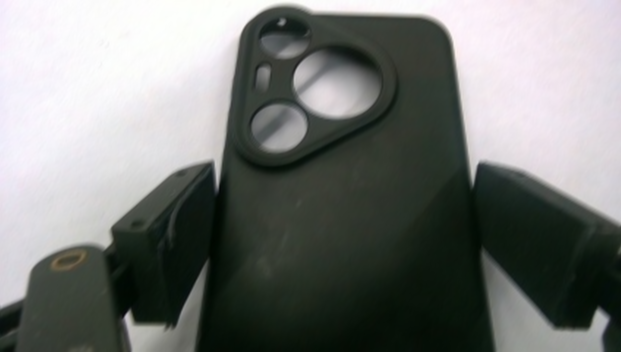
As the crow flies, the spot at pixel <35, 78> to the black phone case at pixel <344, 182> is 5.0 inches.
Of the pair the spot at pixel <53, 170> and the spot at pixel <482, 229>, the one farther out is the spot at pixel <53, 170>.
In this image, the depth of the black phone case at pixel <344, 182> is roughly 3.4 inches.
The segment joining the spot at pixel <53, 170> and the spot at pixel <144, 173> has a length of 1.3 inches.
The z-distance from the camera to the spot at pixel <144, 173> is 4.3 inches.
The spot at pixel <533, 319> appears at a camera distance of 3.6 inches.
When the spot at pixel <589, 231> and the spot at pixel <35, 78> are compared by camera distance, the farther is the spot at pixel <35, 78>.
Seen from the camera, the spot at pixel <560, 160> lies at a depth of 4.3 inches.
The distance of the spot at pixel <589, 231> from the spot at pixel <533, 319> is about 2.0 inches.
